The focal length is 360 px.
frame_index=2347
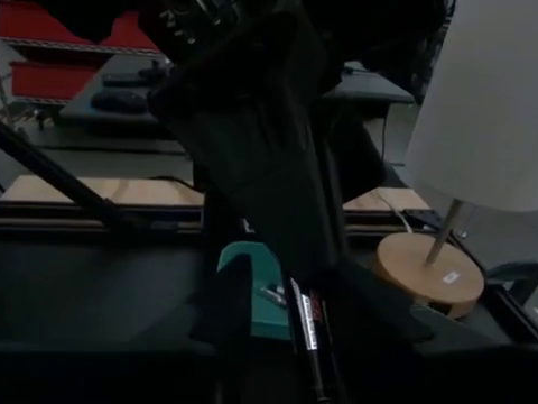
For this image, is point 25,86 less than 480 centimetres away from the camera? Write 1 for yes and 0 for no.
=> 1
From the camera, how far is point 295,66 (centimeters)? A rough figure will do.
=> About 11 centimetres
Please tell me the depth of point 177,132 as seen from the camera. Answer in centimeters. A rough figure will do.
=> About 12 centimetres
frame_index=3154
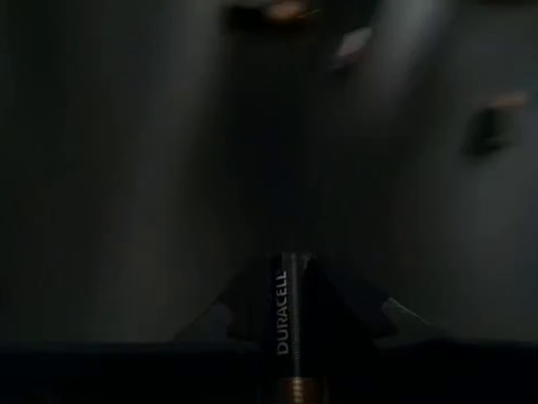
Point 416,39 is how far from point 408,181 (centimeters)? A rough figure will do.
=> About 17 centimetres
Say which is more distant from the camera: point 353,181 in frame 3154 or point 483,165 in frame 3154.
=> Point 483,165 in frame 3154
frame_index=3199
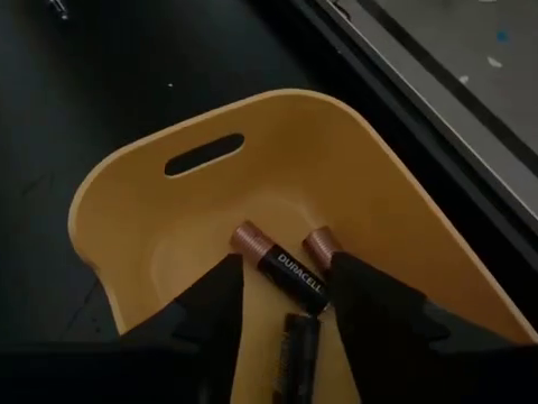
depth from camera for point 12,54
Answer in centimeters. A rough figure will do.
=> About 21 centimetres
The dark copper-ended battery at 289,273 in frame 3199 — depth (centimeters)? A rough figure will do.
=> About 15 centimetres
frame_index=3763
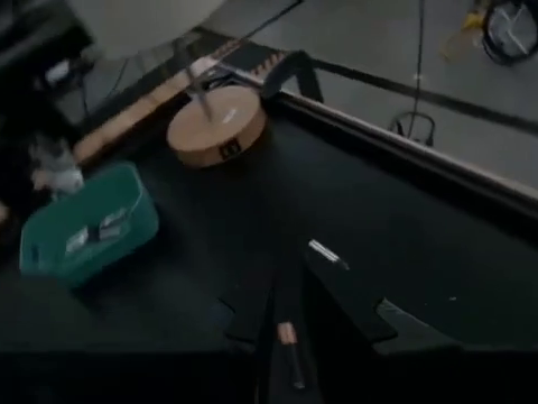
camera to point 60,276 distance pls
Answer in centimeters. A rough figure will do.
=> About 39 centimetres
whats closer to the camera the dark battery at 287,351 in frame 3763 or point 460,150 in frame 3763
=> The dark battery at 287,351 in frame 3763
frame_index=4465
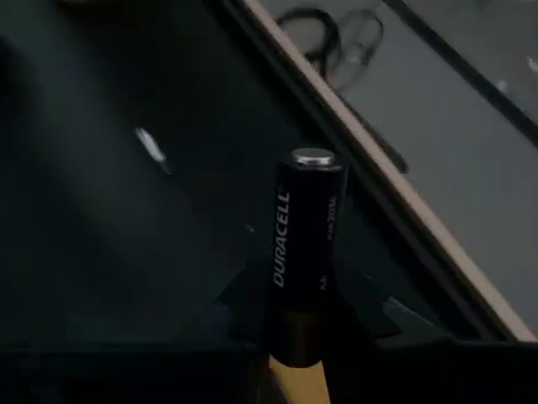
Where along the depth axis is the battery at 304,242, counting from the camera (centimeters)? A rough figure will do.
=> About 7 centimetres
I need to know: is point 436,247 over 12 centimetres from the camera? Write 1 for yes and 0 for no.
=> 1
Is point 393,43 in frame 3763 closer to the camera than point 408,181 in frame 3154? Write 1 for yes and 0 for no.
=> 0
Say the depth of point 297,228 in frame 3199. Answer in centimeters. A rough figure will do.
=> About 17 centimetres
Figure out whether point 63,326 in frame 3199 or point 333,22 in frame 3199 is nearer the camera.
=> Point 63,326 in frame 3199
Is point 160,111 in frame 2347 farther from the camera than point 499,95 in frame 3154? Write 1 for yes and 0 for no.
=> 0
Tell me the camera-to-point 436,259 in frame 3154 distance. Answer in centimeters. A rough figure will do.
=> About 18 centimetres
